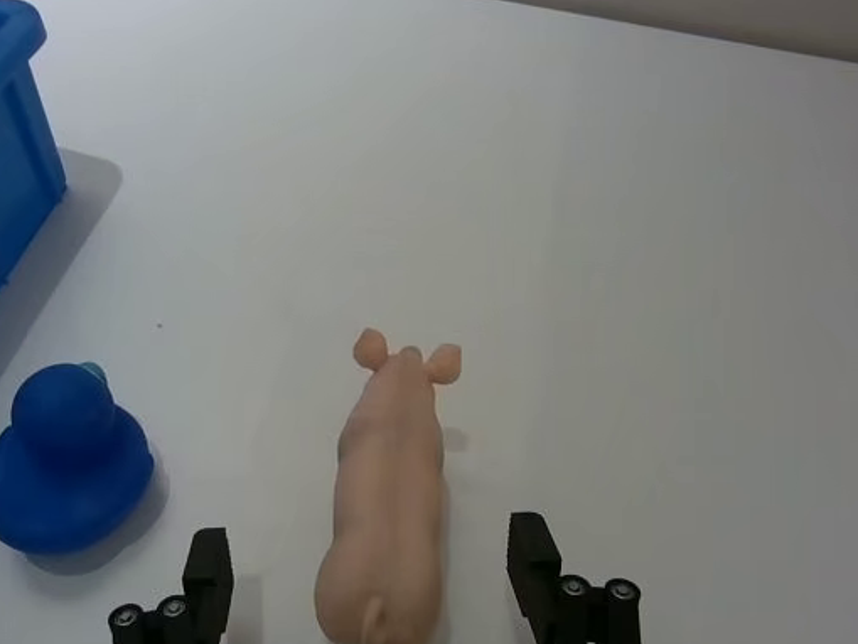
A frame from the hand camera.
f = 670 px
Question: With the gripper opened to 3 inches, will the blue toy near 69,469 fit between the fingers? Format: JSON
Answer: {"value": true}

Question: Guess how far the blue toy near 69,469 is from the lens. Give it in inches. Format: JSON
Answer: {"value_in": 7.2}

